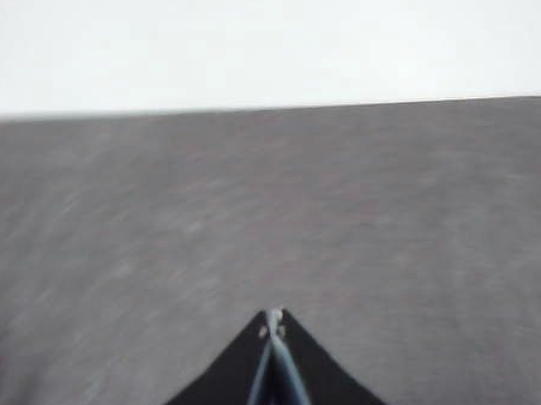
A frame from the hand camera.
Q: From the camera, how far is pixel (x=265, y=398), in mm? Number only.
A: 109
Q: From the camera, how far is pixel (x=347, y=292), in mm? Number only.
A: 499
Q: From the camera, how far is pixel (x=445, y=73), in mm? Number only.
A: 800
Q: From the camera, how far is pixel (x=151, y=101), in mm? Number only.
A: 813
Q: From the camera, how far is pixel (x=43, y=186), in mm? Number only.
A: 667
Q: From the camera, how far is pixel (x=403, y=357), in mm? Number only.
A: 437
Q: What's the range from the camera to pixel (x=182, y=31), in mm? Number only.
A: 758
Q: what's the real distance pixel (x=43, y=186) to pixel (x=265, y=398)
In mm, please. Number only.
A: 625
